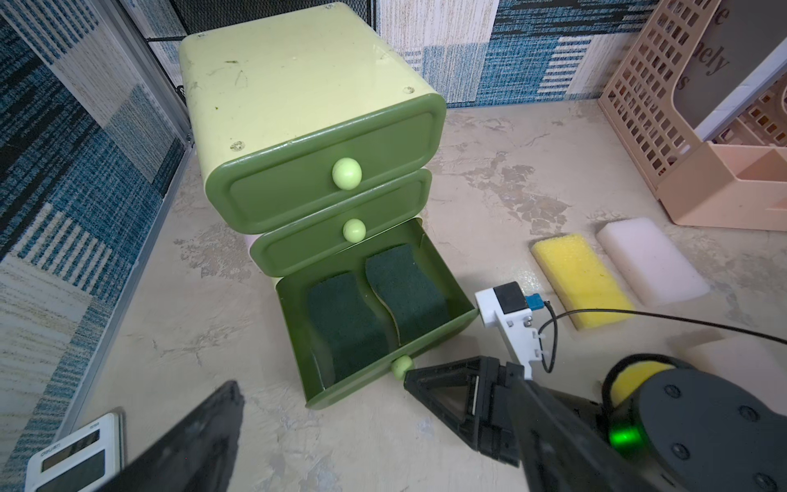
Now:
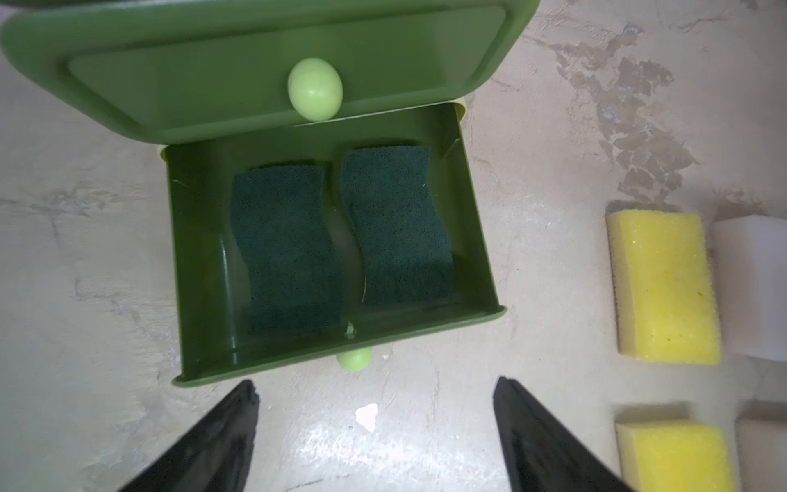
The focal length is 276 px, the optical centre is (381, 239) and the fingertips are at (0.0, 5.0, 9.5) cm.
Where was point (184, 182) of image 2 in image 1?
[285, 298]
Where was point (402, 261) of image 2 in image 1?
[415, 308]
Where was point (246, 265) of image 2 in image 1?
[325, 339]
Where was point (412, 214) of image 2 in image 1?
[412, 280]
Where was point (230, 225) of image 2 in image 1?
[310, 319]
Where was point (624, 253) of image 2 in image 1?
[547, 267]
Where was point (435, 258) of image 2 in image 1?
[434, 301]
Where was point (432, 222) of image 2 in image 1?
[425, 281]
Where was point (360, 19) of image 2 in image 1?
[368, 201]
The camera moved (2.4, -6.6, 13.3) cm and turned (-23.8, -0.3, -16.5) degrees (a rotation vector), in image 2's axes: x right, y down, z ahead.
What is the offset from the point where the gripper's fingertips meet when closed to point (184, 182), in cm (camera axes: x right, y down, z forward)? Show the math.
Match in image 1: (285, 298)
Lens distortion: small
With the camera's turn undone = (285, 298) rotated by (23.8, 0.3, 16.5) degrees = (289, 153)
Disparity in x = 289 - 184 = 105 px
Pixels from centre = 289 - 381 = -92 px
Depth = (focal length * move right - pixels from centre * move ahead) / disparity = (276 * 2.4 - (-92) * 13.3) / 105 = (662.4 - (-1223.6)) / 105 = 1886 / 105 = 18.0 cm
Right of the camera ≈ -12.9 cm
Down from the camera ≈ -3.5 cm
From the fingertips = (right, down, depth) - fingertips = (-12.9, -3.5, 18.0) - (0.0, 5.0, 9.5) = (-12.9, -8.5, 8.5) cm
Is that point where the fingertips would close? no
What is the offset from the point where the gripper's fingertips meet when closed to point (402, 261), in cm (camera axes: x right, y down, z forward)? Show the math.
Match in image 1: (415, 308)
Lens distortion: small, but non-square pixels can throw off triangulation
Depth by eye ≈ 21.8 cm
Right of the camera = (x - centre x) * depth / focal length = (402 - 381) * 21.8 / 276 = 1.7 cm
Down from the camera = (y - centre y) * depth / focal length = (261 - 239) * 21.8 / 276 = 1.7 cm
From the fingertips = (right, down, depth) - fingertips = (1.7, 1.7, 21.8) - (0.0, 5.0, 9.5) = (1.7, -3.3, 12.3) cm
Is that point where the fingertips would close? no
